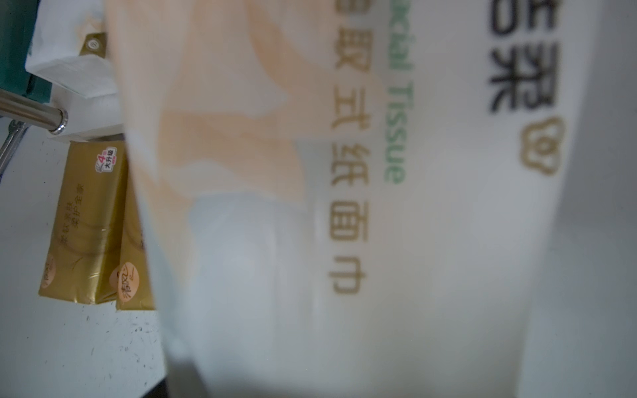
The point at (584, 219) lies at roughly 20 cm from the camera.
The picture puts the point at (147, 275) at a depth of 20 cm.
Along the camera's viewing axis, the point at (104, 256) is 22 cm out.
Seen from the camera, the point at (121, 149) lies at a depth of 22 cm.
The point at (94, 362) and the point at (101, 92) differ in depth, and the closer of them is the point at (101, 92).
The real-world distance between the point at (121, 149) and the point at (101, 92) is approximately 7 cm.
